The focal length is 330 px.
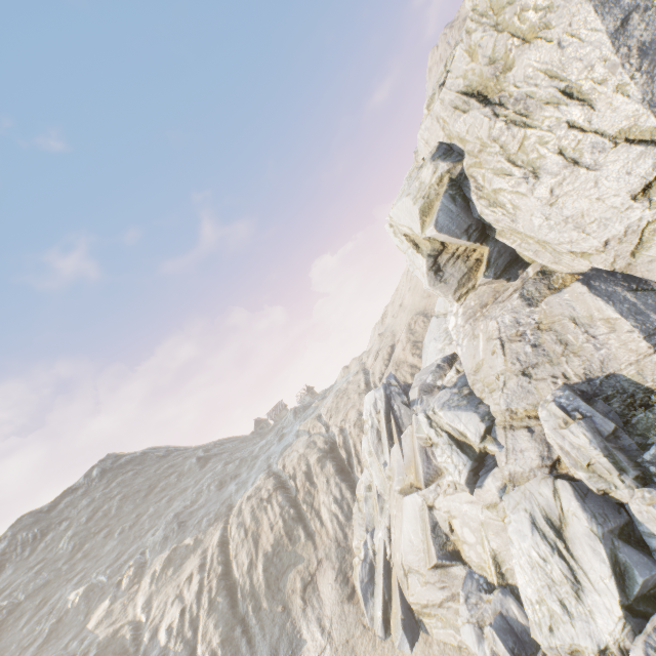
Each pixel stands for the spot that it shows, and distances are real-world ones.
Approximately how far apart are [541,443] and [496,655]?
9.45 m

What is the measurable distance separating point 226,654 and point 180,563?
67.1 ft

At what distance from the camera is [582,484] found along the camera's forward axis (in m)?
13.7

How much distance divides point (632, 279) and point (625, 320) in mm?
1911

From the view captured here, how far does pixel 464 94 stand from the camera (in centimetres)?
1622

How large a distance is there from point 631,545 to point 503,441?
5852 millimetres

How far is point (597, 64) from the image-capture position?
11234mm

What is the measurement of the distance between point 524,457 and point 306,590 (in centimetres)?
2261

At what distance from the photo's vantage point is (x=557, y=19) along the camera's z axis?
38.7ft

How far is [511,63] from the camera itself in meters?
13.7

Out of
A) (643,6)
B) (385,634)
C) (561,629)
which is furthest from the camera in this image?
(385,634)

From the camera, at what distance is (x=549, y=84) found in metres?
12.6

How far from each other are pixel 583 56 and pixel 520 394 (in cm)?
1390

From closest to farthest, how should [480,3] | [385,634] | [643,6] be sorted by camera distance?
[643,6] → [480,3] → [385,634]

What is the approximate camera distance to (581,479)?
1331cm

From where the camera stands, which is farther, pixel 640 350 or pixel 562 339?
pixel 562 339

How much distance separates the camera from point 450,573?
718 inches

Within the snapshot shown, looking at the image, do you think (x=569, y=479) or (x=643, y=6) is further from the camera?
(x=569, y=479)

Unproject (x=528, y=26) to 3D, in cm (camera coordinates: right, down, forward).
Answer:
(775, -1168, 1269)

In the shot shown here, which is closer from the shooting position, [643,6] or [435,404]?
[643,6]

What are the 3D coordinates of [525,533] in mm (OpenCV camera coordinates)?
(8624, 8982, 14336)

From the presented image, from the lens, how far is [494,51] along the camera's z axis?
14.2 metres

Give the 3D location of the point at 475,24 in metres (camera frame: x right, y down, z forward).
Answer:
(6.46, -13.35, 14.41)
